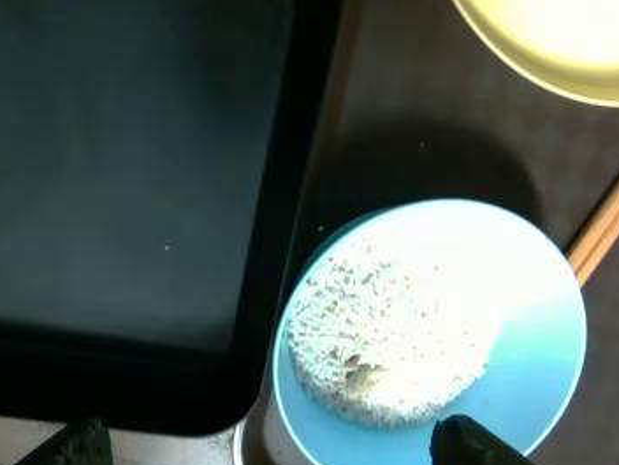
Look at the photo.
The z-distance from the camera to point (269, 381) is 10.0 inches.
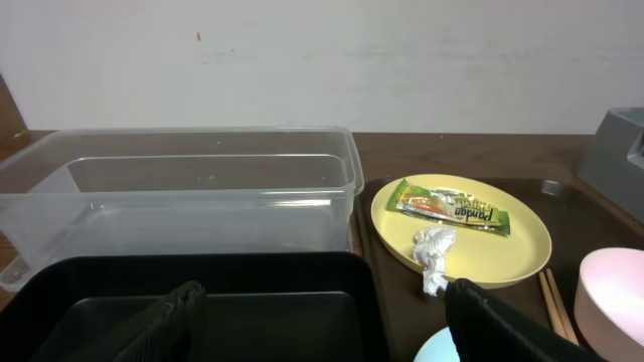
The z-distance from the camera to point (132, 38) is 20.4 inches.
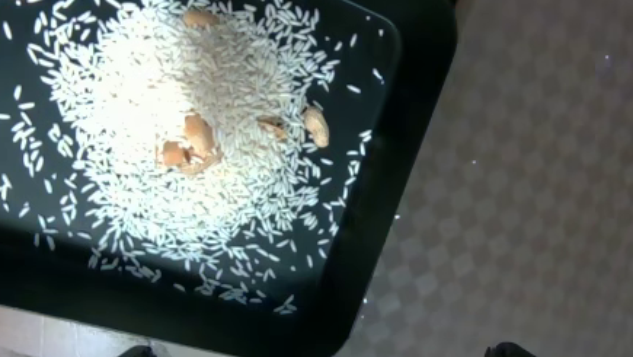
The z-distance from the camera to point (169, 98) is 8.9 inches.
